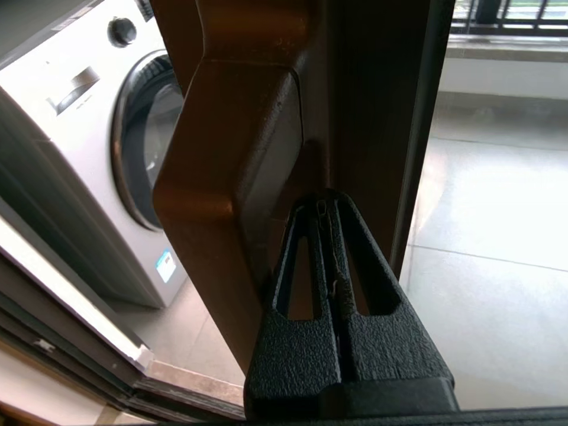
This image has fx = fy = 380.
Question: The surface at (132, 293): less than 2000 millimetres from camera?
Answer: Yes

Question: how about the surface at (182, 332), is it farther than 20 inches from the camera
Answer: Yes

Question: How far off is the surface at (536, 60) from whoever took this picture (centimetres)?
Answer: About 127.6 centimetres

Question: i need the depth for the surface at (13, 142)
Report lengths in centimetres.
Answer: About 69.5 centimetres

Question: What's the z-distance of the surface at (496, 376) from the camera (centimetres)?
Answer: About 96.7 centimetres

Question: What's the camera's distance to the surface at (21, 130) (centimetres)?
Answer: About 65.9 centimetres

